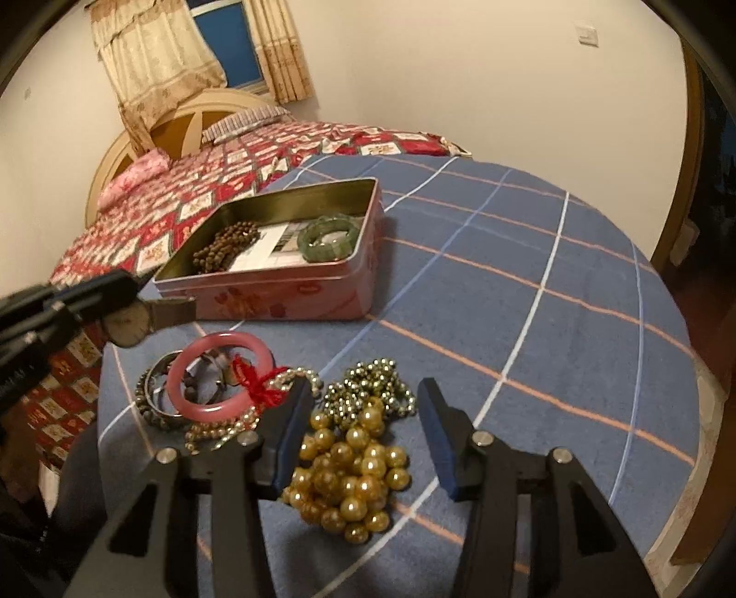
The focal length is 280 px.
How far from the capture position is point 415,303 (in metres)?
0.199

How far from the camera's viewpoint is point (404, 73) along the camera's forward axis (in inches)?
52.47

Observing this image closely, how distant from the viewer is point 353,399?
138mm

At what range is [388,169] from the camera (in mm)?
375

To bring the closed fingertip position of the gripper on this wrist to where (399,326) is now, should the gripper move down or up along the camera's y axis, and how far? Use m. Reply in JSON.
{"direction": "up", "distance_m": 0.028}

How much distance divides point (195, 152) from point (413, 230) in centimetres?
222.6

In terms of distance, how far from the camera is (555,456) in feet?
0.201

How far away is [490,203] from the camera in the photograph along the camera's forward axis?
11.04 inches

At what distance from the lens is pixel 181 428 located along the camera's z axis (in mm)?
152

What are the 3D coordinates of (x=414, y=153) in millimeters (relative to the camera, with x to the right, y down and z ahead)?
(110, -322, 491)

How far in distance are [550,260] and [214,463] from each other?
10.44 inches

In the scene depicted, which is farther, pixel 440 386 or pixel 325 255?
pixel 325 255

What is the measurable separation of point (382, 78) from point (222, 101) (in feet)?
3.995

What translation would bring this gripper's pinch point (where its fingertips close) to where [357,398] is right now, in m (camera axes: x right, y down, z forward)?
(-0.002, 0.006, 0.009)

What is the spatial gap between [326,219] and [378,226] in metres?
0.062

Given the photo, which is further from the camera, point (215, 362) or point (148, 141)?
point (148, 141)

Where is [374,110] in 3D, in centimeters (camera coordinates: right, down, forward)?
(12.1, -165.1, 184.7)

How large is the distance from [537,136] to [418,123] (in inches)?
35.25

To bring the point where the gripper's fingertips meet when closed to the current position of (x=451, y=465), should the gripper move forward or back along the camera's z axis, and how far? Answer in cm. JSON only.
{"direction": "back", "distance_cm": 6.0}

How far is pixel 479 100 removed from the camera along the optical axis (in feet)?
3.446

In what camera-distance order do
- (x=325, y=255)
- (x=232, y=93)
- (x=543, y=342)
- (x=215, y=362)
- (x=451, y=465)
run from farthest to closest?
(x=232, y=93) > (x=325, y=255) > (x=215, y=362) > (x=543, y=342) > (x=451, y=465)

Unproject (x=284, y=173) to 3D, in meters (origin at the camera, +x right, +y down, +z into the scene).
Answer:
(-0.143, -0.268, 0.476)

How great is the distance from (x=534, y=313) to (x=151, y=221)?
2.350ft

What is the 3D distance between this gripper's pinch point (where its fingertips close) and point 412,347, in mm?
57

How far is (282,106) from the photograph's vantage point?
1.778m

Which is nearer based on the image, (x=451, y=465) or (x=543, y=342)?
(x=451, y=465)

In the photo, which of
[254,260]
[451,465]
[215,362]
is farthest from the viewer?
[254,260]
